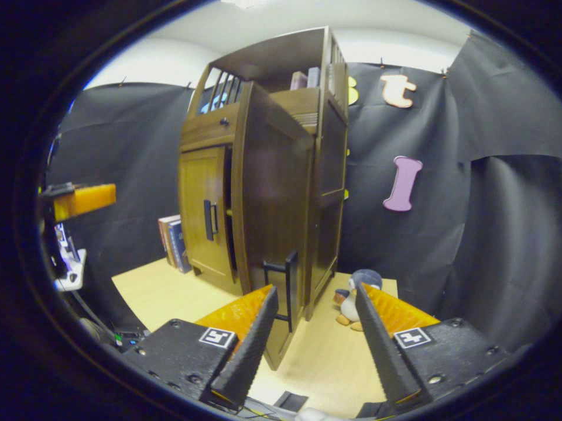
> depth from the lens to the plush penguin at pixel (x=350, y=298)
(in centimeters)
About 47.9 centimeters
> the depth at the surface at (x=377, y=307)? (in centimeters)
About 9.4 centimeters
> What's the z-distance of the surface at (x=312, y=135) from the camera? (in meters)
About 0.378 meters
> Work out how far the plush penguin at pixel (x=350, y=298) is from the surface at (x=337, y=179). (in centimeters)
About 44.7 centimeters
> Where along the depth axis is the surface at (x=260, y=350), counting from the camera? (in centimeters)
About 7.8 centimeters
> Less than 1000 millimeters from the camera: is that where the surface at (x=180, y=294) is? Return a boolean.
True
